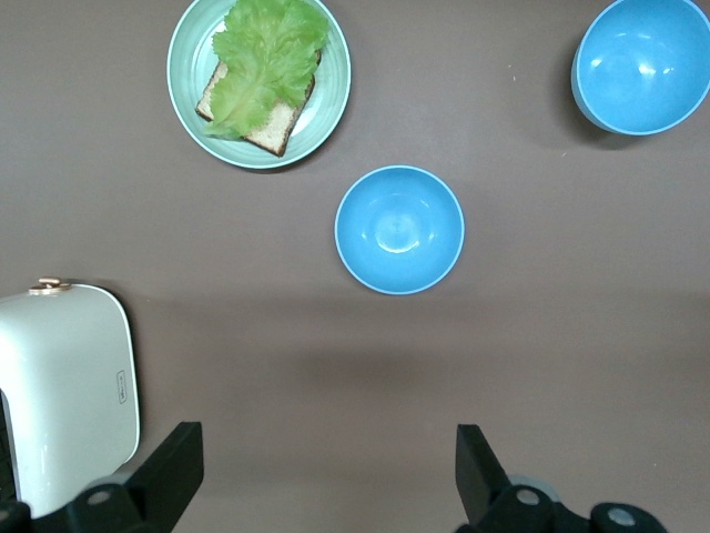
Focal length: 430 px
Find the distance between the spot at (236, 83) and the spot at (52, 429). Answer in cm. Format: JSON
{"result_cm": 38.0}
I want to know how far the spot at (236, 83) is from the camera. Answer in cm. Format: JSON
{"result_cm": 45.1}
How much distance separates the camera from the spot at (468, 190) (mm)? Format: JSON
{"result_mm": 494}
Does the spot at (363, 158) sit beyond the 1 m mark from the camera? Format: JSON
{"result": false}
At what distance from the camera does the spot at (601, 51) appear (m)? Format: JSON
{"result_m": 0.458}
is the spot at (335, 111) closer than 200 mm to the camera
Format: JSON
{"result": false}
